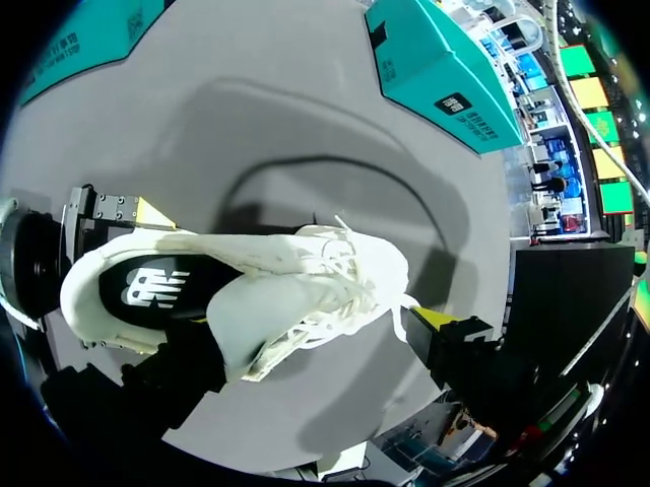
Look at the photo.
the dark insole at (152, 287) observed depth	11cm.
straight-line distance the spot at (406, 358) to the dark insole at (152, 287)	35cm.
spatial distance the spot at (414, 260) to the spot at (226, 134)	29cm.
